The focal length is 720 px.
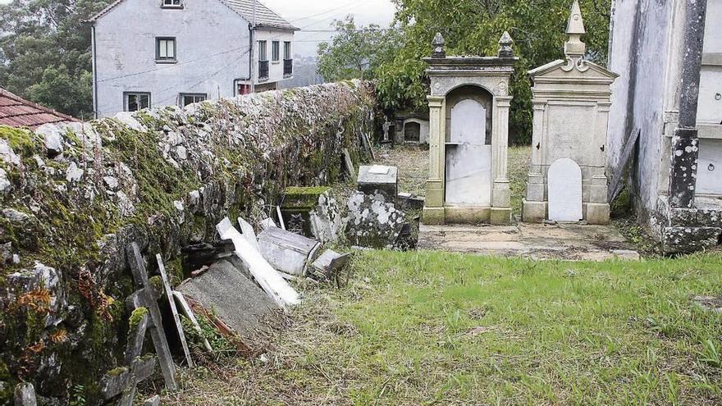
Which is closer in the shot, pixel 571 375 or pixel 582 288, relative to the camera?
pixel 571 375

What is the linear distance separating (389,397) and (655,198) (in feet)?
22.2

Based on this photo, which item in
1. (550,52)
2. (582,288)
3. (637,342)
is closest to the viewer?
(637,342)

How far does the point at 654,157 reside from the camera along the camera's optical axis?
9.73m

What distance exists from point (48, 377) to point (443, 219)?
8.12 metres

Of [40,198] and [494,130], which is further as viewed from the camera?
[494,130]

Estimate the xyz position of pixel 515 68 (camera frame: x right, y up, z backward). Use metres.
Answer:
(4.15, 3.61, -19.27)

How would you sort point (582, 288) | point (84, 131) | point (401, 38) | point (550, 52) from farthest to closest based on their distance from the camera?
1. point (401, 38)
2. point (550, 52)
3. point (582, 288)
4. point (84, 131)

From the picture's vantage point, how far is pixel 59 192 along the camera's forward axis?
3.38 m

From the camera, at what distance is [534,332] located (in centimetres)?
503

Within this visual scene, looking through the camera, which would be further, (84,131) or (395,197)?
(395,197)

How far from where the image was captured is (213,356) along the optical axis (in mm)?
4223

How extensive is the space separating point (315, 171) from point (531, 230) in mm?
3246

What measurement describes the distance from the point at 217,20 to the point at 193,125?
22.7m

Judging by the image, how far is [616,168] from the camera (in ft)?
38.9

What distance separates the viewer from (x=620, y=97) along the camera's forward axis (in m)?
12.2

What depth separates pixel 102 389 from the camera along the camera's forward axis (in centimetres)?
319

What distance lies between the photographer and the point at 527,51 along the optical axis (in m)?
19.6

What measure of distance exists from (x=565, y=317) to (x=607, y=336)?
46 cm

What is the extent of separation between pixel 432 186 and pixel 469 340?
5887 mm

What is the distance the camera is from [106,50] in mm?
27859

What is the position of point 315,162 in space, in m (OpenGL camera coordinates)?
(-0.68, 0.60, -10.67)

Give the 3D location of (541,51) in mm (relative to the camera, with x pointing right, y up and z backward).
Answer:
(4941, 4146, -19594)
